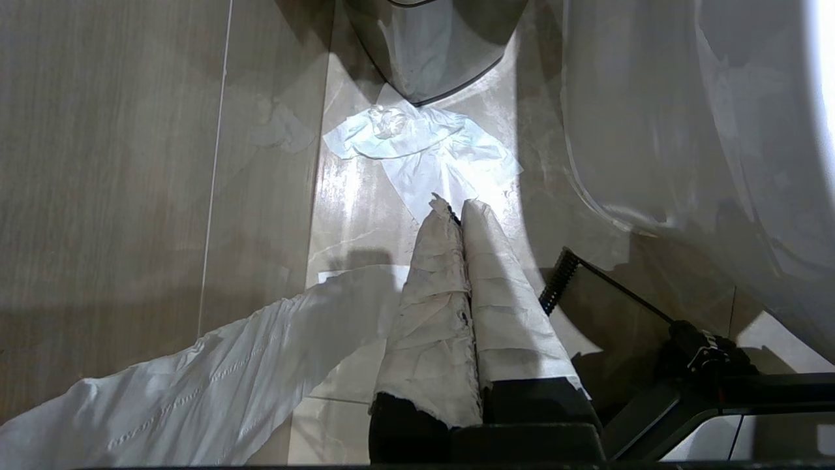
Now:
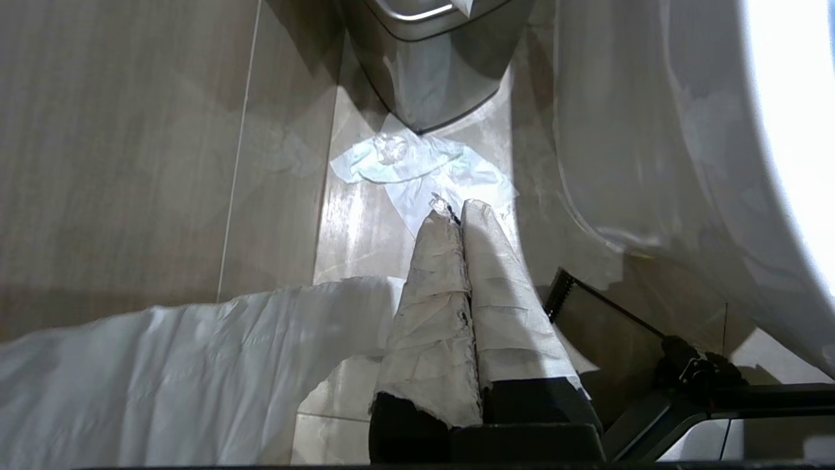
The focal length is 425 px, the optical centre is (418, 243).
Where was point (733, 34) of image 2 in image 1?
out of view
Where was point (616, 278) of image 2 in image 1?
[622, 258]
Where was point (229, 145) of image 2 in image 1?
[206, 127]
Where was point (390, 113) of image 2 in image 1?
[386, 83]
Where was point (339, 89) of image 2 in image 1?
[331, 56]
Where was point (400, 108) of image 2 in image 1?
[397, 77]
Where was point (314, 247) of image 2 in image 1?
[308, 226]
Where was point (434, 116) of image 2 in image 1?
[433, 86]
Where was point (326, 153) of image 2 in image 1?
[319, 126]
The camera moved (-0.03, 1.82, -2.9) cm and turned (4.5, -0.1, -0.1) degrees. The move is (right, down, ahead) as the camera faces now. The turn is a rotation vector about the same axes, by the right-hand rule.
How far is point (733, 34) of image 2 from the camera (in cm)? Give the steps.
Match in image 1: out of view, so can't triangulate
Depth ≈ 22.2 cm
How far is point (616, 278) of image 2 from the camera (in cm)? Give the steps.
Match in image 1: (622, 258)
Lens distortion: small
With the camera's turn undone = (622, 258) rotated by (-4.5, 0.1, 0.1) degrees = (624, 292)
Disparity in y = 292 - 278 = 14 px
Pixels from centre = 292 - 243 = 49 px
Depth = (focal length * move down - pixels from centre * move ahead) / disparity = (425 * 1.82 - 49 * (-2.9)) / 14 = (773.5 - (-142.1)) / 14 = 915.6 / 14 = 65.4 cm
